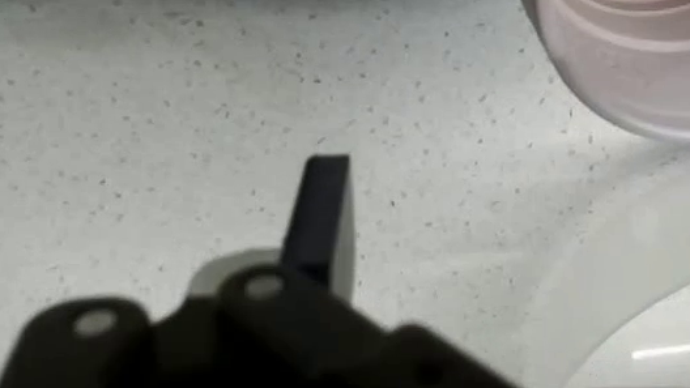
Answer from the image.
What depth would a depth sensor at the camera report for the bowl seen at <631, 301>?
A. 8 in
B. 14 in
B. 14 in
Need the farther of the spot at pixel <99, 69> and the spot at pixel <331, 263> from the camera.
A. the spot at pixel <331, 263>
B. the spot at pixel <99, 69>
B. the spot at pixel <99, 69>
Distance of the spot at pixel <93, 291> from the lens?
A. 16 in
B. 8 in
A. 16 in
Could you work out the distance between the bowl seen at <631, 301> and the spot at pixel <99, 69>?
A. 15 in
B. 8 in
B. 8 in
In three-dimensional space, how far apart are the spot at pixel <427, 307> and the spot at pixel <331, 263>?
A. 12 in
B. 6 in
A. 12 in
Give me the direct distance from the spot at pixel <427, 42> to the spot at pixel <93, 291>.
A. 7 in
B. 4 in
A. 7 in
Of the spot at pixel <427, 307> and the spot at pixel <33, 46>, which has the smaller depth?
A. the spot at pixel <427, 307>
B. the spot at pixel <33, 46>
B. the spot at pixel <33, 46>
